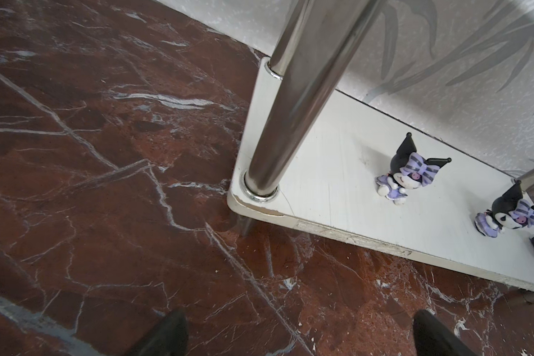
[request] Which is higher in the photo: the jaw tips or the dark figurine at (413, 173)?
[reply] The dark figurine at (413, 173).
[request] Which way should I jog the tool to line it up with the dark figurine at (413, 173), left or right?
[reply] Right.
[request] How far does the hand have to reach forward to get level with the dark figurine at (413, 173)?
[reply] 137 millimetres.
